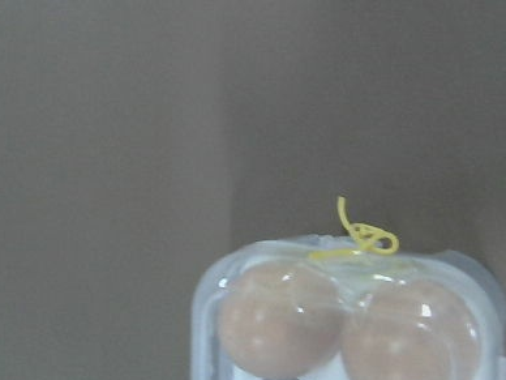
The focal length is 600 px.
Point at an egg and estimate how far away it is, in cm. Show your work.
Pixel: (279, 315)
Edge pixels: (217, 319), (342, 319)
Apparent size = 342 - 217 = 125 px
Physical size ≈ 4.4 cm
Depth = focal length * physical size / apparent size = 600 * 4.4 / 125 = 21.1 cm
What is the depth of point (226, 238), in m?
0.284
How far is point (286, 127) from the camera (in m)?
0.268
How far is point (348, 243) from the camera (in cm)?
22.4
